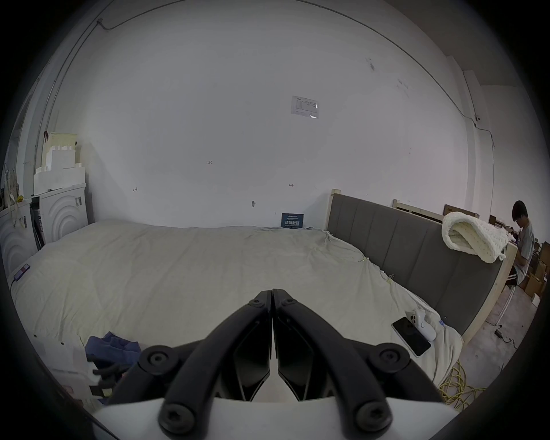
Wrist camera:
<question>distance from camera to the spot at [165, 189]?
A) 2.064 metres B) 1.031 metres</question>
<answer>B</answer>
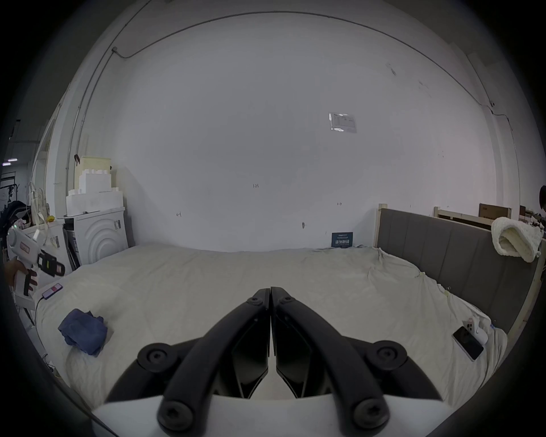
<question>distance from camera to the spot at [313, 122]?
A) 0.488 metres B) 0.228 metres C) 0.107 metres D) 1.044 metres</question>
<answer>D</answer>
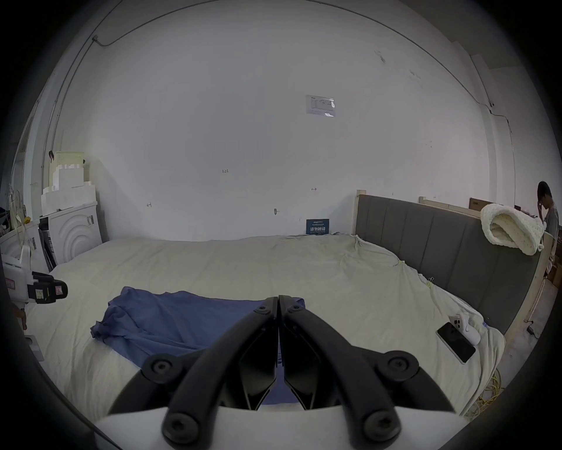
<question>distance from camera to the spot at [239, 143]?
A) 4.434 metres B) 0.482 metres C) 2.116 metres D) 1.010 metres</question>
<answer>D</answer>
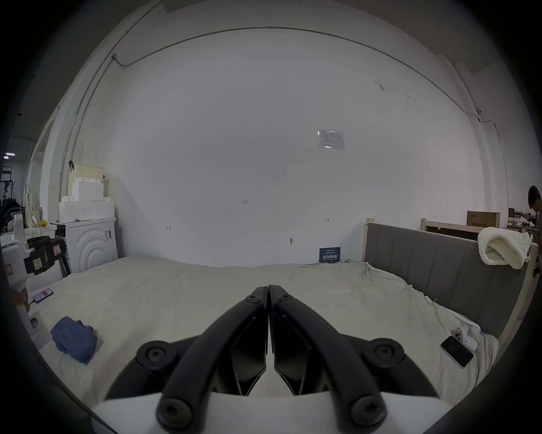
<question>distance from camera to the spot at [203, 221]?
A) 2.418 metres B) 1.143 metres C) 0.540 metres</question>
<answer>B</answer>
